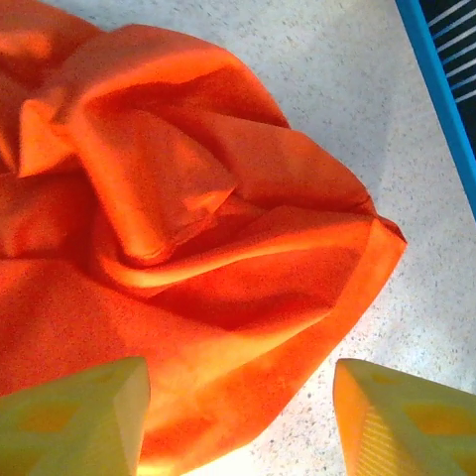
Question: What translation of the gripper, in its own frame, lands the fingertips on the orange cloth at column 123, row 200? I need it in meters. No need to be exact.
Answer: left 0.05 meters, up 0.01 meters, forward 0.08 meters

